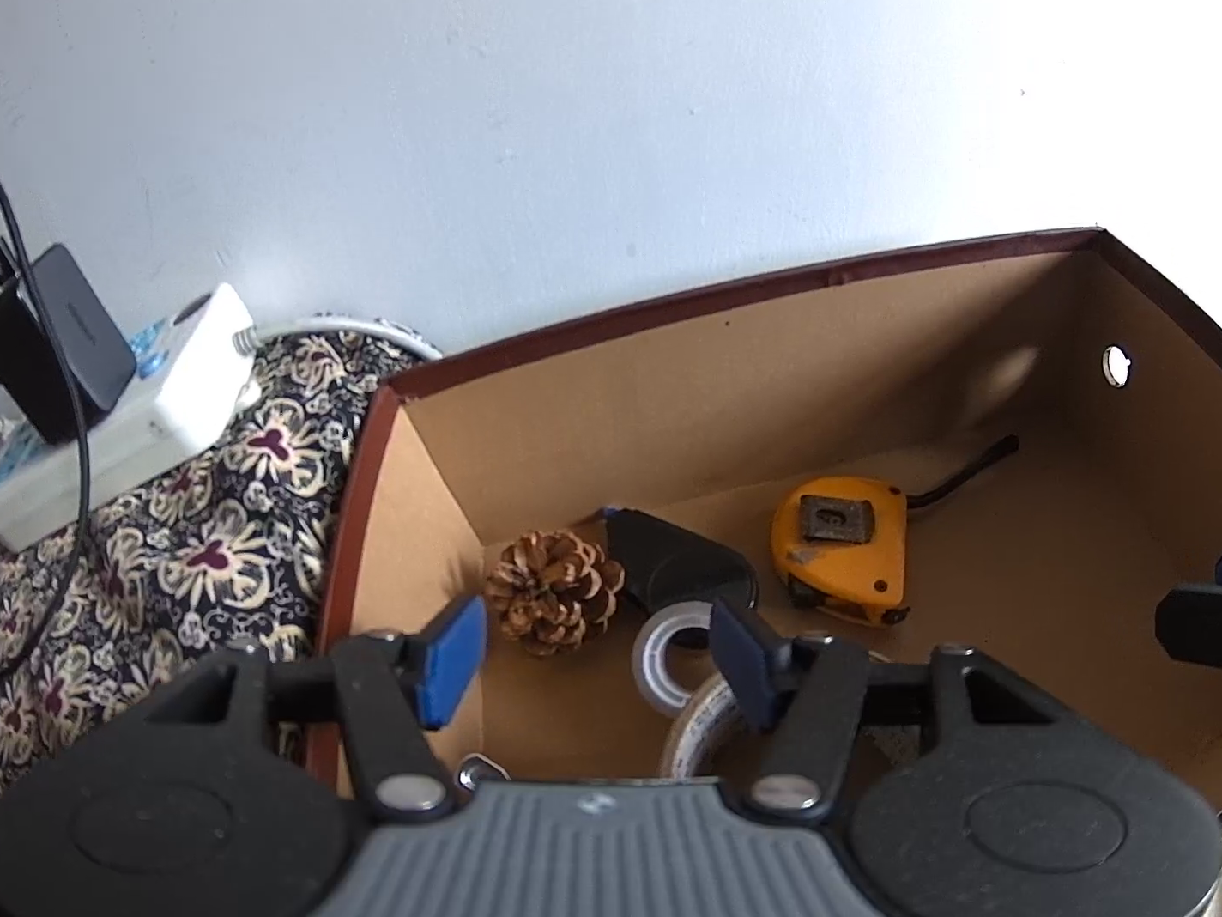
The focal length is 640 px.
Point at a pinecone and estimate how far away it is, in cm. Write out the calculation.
Position in the image: (553, 590)
Edges: (494, 564), (609, 622)
Size in the image = √((609 - 494)² + (622 - 564)²) = 129 px
True size ≈ 4.9 cm
Distance from the camera = focal length × true size / size in the image = 640 × 4.9 / 129 = 24.3 cm
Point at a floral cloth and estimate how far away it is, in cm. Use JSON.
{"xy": [178, 557], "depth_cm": 16.5}
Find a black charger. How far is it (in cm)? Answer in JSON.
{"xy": [89, 335], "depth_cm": 17.9}
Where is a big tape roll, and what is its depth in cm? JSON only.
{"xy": [706, 725], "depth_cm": 17.9}
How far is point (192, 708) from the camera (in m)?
0.07
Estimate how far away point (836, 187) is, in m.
0.26
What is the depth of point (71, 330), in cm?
16.8
